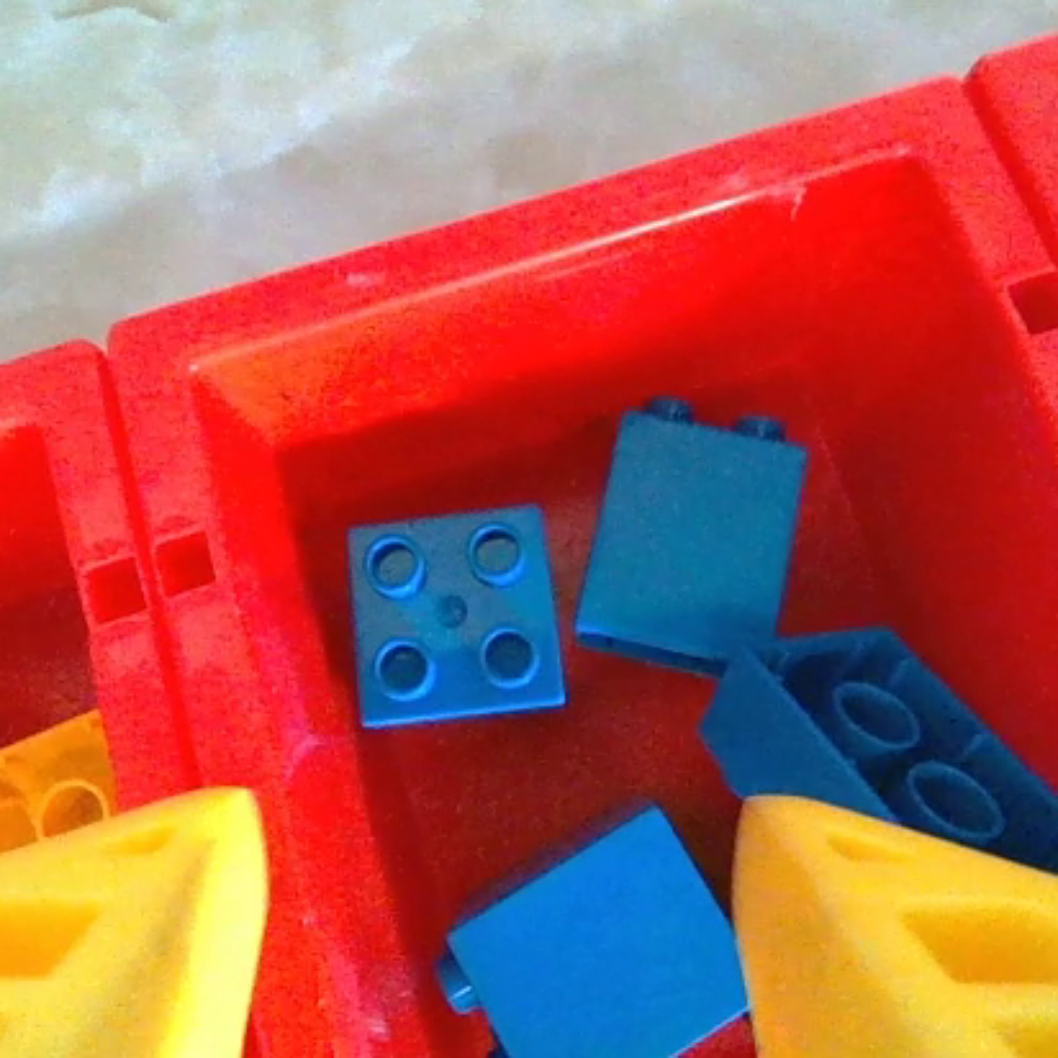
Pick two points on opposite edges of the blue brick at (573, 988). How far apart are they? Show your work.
Actual span ≈ 3.9 cm
Opposite edges: (496, 1037), (715, 899)
Span in pixels = sqrt((715 - 496)^2 + (1037 - 899)^2) = 259 px
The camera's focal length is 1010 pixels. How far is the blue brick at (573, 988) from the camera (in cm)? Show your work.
Depth = focal length * actual span / span in pixels = 1010 * 3.9 / 259 = 15.2 cm
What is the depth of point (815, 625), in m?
0.191
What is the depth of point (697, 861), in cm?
18.2
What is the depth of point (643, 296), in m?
0.149
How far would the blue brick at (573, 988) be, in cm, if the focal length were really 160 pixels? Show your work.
Depth = focal length * actual span / span in pixels = 160 * 3.9 / 259 = 2.4 cm
